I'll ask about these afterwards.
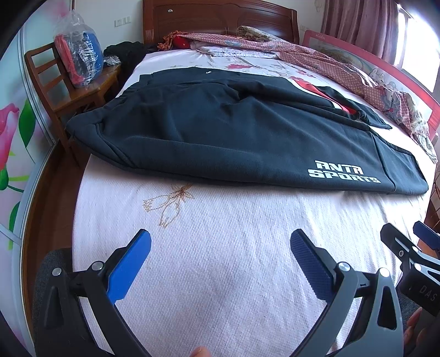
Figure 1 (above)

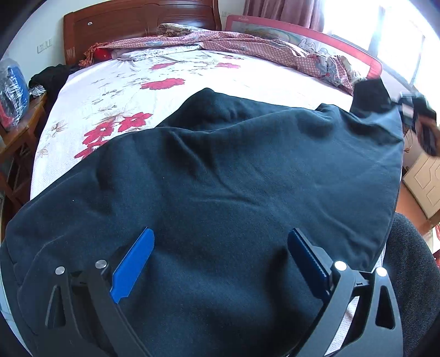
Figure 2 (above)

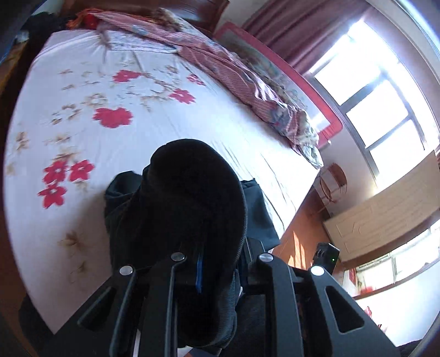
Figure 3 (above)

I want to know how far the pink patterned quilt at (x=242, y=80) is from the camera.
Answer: Roughly 82.3 centimeters
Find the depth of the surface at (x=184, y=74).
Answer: Roughly 65.9 centimeters
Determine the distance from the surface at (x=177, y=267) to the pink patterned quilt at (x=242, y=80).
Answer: Roughly 99.4 centimeters
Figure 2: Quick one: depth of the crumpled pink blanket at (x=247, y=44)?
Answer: Roughly 72.1 centimeters
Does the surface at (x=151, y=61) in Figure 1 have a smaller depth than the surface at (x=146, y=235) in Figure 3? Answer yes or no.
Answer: No
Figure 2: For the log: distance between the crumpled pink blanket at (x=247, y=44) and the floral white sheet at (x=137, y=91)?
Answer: Roughly 82.6 centimeters
